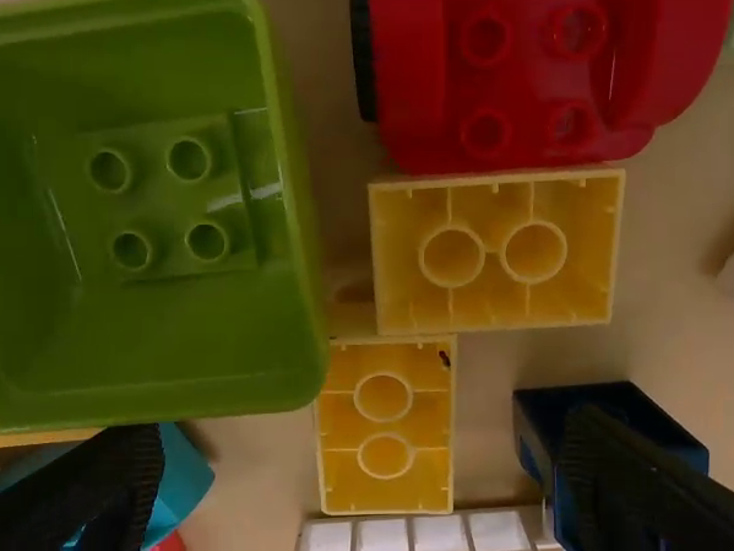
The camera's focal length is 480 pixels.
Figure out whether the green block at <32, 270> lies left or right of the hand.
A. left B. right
A
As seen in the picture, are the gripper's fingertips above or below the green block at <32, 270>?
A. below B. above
A
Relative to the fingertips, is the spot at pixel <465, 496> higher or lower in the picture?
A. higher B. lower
B
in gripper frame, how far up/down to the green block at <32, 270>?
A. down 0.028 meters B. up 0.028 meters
B
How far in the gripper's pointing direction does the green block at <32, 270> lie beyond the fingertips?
0.017 meters
